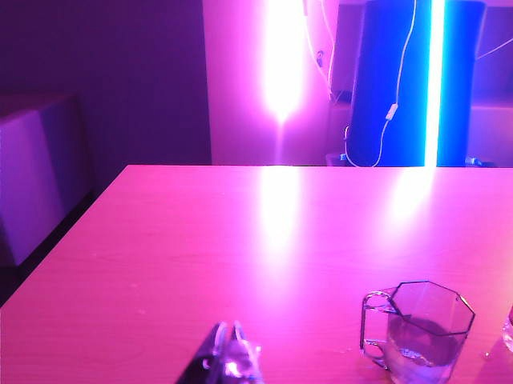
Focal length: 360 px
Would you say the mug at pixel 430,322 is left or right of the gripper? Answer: right
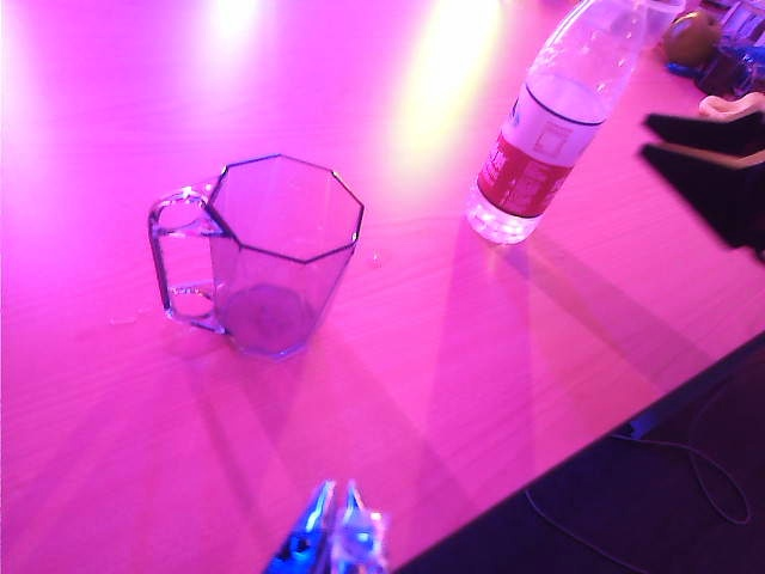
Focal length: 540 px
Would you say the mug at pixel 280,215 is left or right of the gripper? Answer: left
